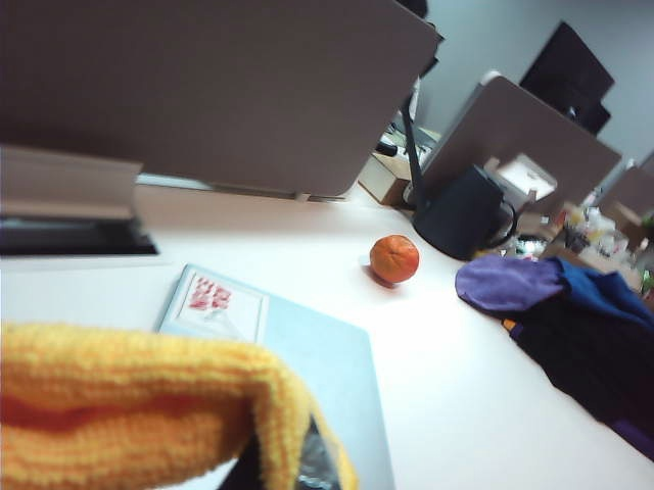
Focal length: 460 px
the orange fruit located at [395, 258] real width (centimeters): 9
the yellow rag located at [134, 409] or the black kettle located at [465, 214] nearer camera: yellow rag
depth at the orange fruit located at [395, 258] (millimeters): 714
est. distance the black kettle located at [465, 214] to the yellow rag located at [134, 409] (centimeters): 95
